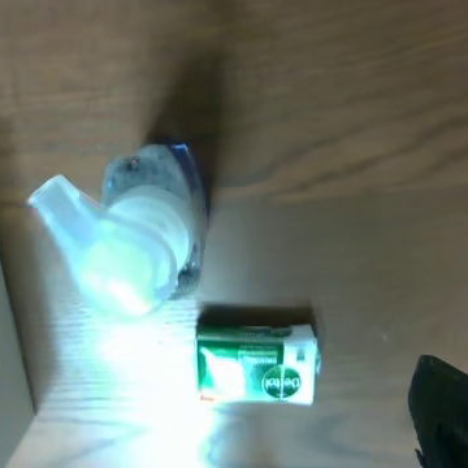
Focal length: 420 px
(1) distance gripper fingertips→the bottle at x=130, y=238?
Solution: approx. 6.2 cm
